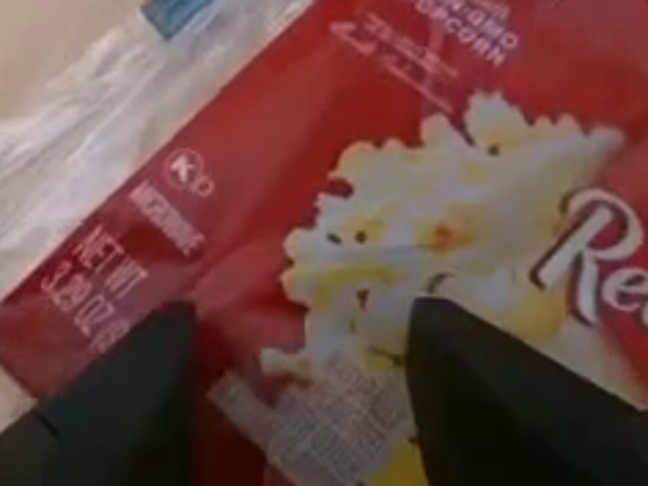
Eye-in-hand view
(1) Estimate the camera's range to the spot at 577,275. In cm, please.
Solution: 12.0 cm
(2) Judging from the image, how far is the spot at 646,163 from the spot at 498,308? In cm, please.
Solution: 2.8 cm
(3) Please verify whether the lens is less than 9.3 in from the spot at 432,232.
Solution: Yes
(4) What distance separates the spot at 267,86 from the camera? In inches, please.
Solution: 5.0 in
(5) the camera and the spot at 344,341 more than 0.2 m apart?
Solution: No
